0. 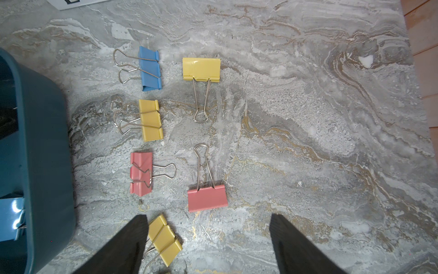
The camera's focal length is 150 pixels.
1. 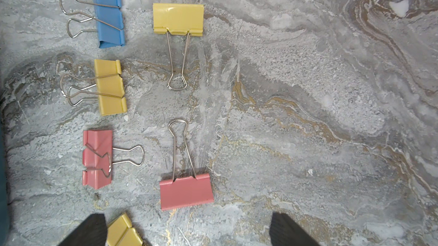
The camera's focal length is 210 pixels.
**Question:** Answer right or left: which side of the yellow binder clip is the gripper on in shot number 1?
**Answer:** Right.

